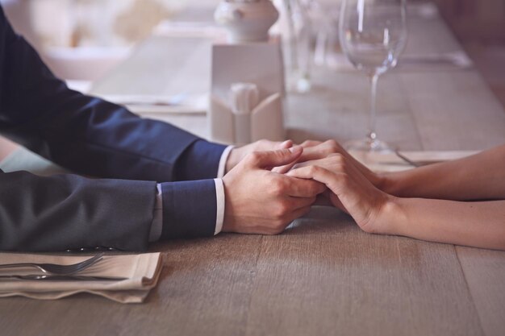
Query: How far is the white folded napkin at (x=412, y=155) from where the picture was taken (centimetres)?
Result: Somewhere near 172 cm.
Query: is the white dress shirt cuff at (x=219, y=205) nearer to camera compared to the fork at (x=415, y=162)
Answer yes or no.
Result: Yes.
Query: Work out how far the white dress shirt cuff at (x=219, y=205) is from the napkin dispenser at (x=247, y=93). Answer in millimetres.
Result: roughly 405 mm
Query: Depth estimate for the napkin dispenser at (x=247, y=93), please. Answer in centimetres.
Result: About 179 cm.
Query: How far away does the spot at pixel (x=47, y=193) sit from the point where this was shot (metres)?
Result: 1.41 m or so.
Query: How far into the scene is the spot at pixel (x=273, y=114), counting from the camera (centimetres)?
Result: Roughly 181 cm from the viewpoint.
